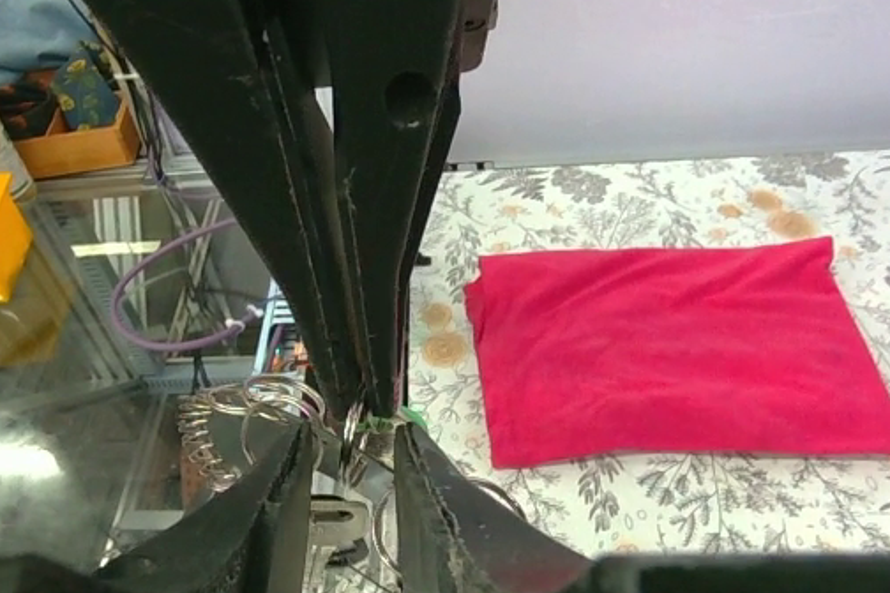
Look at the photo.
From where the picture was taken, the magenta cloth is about 548 millimeters away.
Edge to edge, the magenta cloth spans 292 millimeters.
